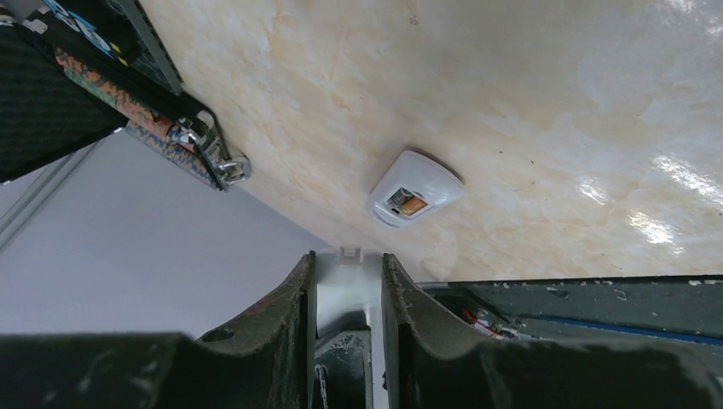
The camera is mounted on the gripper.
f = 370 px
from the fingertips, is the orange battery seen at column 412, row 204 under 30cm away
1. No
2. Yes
2. Yes
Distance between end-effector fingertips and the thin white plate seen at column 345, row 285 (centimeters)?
1.2cm
